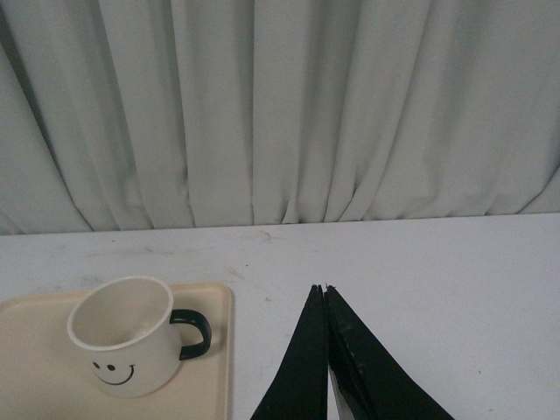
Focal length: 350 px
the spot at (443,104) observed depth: 491 mm
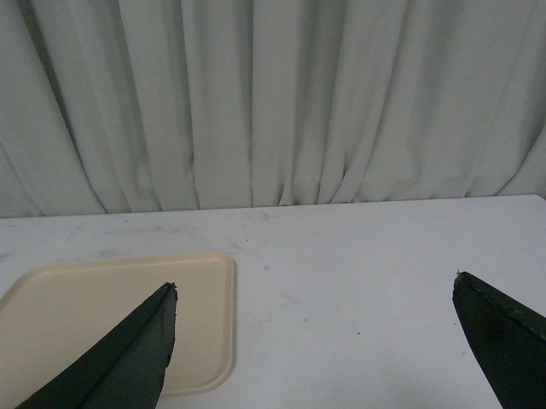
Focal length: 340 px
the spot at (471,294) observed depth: 87 mm
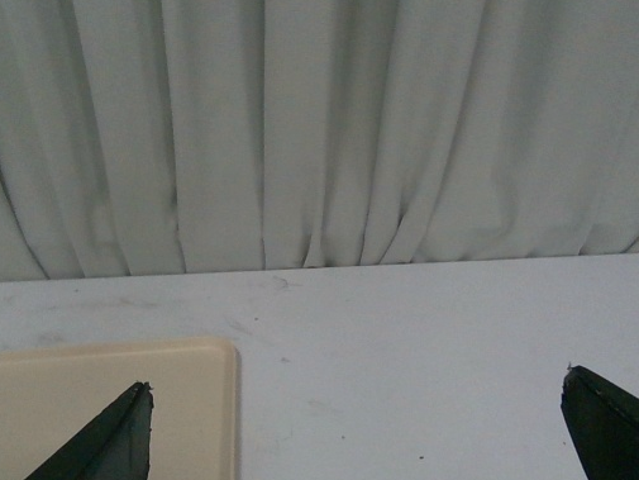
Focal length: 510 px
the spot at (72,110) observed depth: 507 mm
